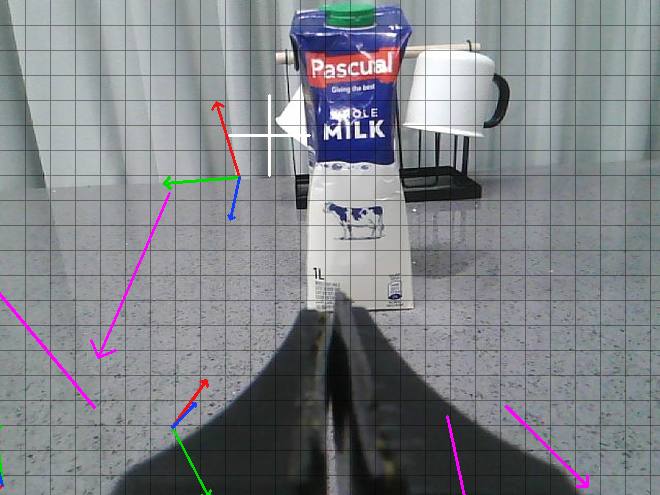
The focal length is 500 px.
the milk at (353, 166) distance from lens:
307 millimetres
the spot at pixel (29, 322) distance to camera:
367 millimetres
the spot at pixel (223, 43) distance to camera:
718 millimetres
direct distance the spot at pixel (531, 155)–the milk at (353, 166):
566 millimetres
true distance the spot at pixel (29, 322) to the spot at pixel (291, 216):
290 millimetres
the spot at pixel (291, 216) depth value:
588 millimetres
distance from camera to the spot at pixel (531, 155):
784 millimetres
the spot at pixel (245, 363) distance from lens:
302 millimetres
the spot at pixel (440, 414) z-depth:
73 millimetres
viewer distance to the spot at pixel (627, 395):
259 millimetres
